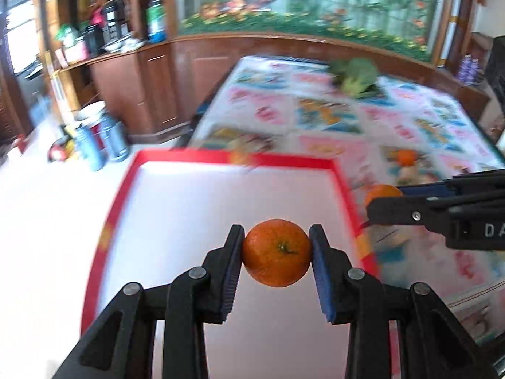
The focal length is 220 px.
**Looking at the orange located at [276, 255], how wide is it? Reply in plain English.**
Looks like 3.4 centimeters.

**depth from camera for the orange located at [276, 255]
Reply in plain English.**
Close to 9.9 centimeters.

**Can you estimate how far the red-edged white tray located at [276, 352] is from the orange located at [276, 255]? Reply in plain English.**
Somewhere around 11.5 centimeters.

